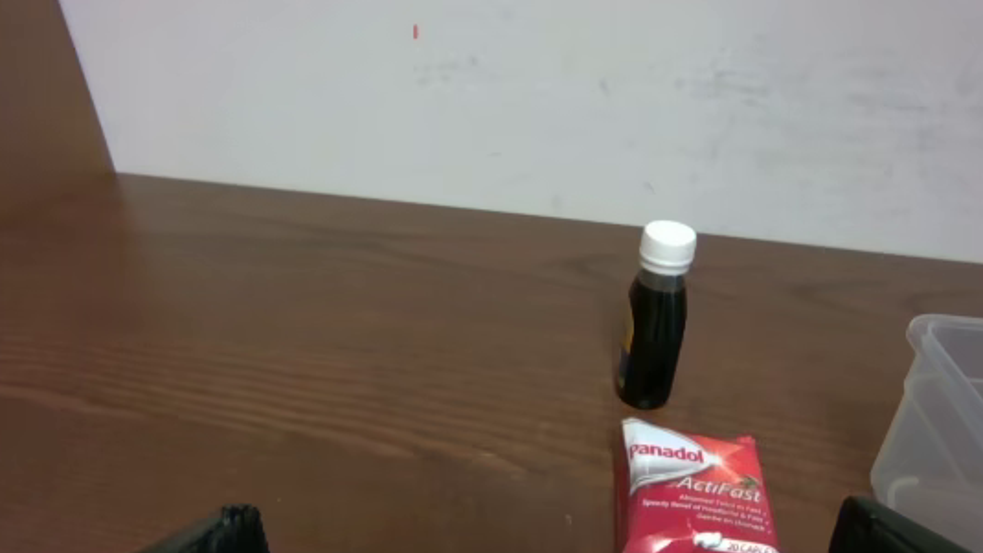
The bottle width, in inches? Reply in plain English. The bottle is approximately 1.2 inches in width.
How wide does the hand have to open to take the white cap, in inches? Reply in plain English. To fit around the white cap, the fingers should spread 1.1 inches.
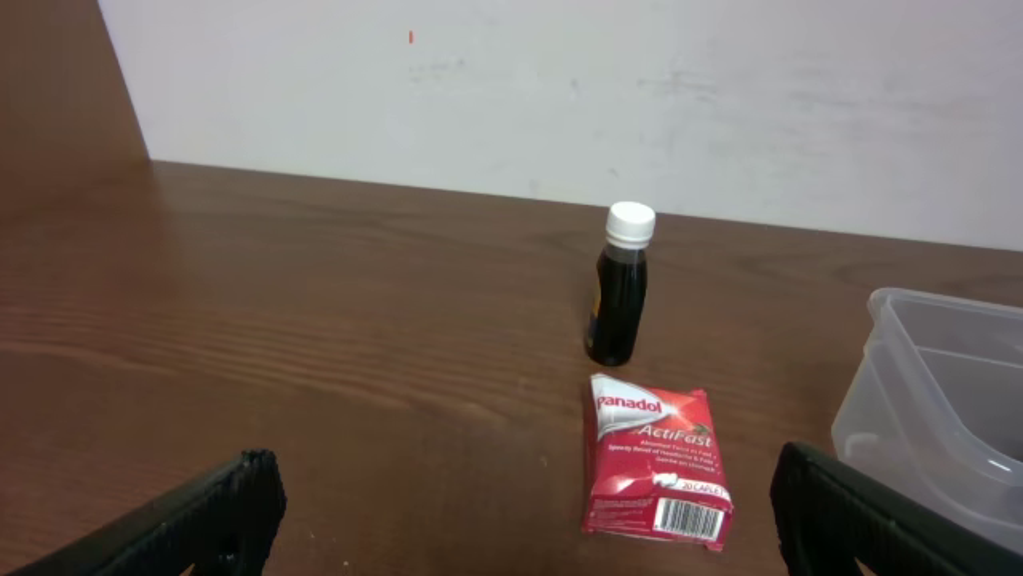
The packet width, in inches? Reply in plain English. The packet is approximately 2.7 inches in width.
